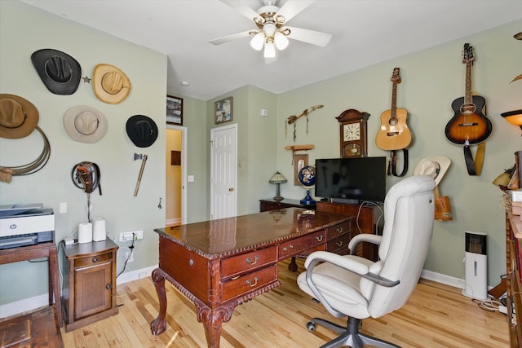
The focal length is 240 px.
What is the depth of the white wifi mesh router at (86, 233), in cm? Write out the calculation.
Edges: (85, 222), (85, 243)
Physical size ≈ 19.6 cm
Size in the image = 243 − 222 = 21 px
Distance from the camera = focal length × physical size ÷ size in the image = 240 × 19.6 ÷ 21 = 224.0 cm
